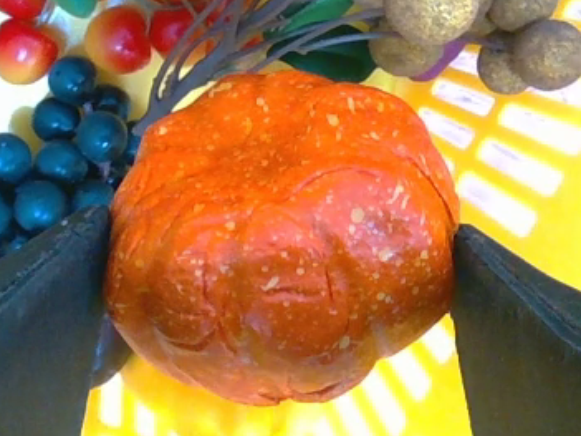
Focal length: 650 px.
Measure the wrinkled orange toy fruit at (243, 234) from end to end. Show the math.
True size ≈ 6.8 cm
Edge pixels: (113, 221), (450, 256)
Size in pixels = √((450 - 113)² + (256 - 221)²) = 339 px
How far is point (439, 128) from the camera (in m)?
0.26
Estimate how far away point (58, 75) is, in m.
0.24
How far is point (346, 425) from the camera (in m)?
0.23
